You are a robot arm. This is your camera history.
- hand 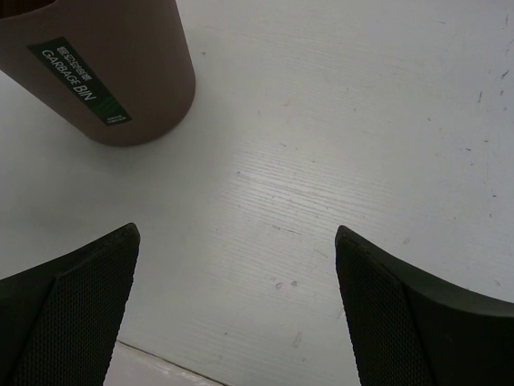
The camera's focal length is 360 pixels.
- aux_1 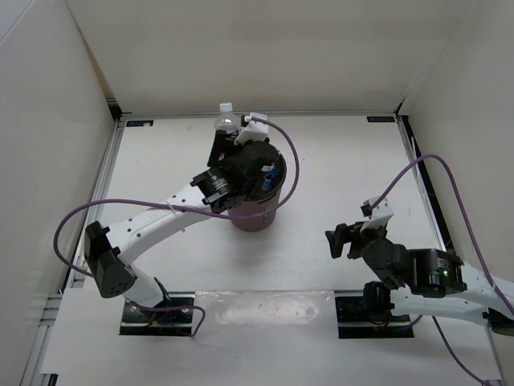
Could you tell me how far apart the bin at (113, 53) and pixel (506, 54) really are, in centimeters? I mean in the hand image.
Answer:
~43.1 cm
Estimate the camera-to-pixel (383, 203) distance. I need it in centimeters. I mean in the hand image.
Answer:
~36.8 cm
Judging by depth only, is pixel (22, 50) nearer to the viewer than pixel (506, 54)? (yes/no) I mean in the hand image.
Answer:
yes
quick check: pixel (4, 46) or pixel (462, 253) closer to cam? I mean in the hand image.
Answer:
pixel (4, 46)
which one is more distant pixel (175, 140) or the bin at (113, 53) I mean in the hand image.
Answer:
pixel (175, 140)
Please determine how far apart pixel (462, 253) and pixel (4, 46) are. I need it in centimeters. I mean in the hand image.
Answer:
~41.8 cm
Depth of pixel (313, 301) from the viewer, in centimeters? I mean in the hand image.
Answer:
~34.2 cm
